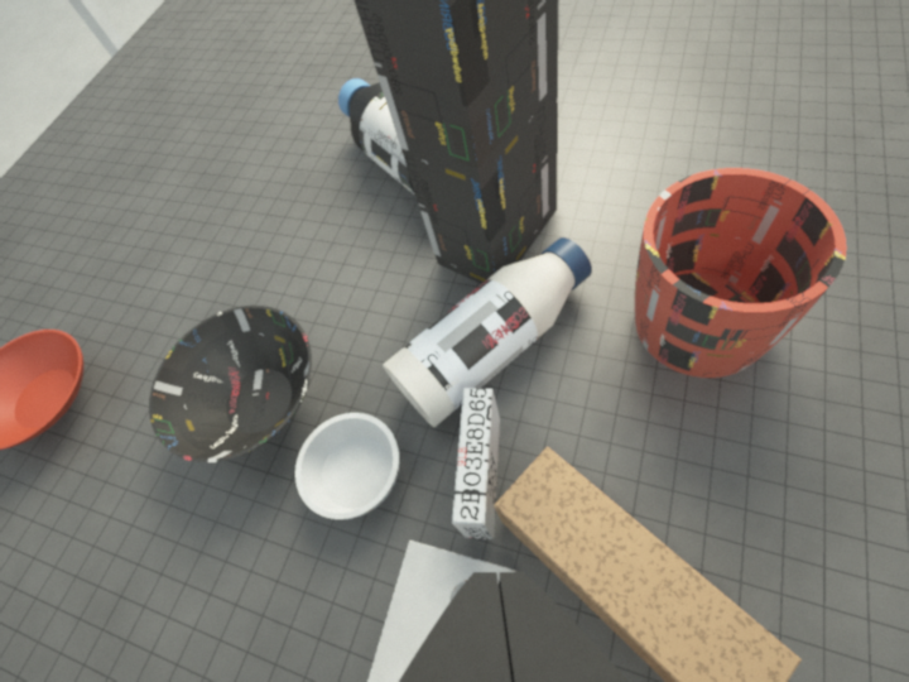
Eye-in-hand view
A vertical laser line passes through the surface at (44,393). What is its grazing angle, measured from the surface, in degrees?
90°

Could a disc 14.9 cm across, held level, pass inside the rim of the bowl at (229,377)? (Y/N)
N

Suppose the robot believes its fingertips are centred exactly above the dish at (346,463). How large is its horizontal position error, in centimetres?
11.2 cm

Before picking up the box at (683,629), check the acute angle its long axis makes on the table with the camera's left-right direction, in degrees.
45°

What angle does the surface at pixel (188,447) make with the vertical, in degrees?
32°

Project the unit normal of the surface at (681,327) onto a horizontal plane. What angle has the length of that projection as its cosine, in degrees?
3°

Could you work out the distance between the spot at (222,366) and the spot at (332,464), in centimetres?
10.2 cm

